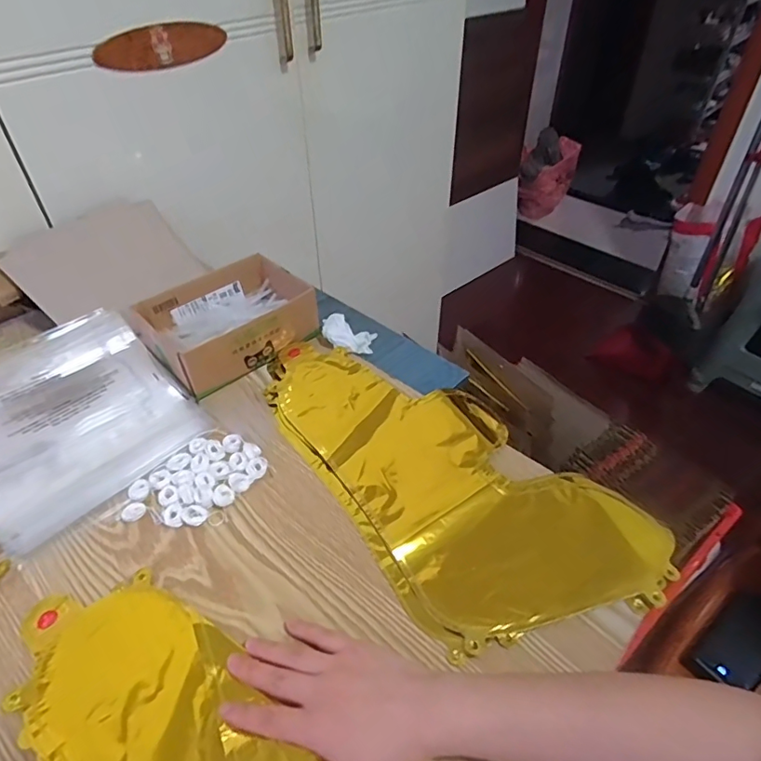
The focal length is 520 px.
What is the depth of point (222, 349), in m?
0.61
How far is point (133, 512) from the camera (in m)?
0.48
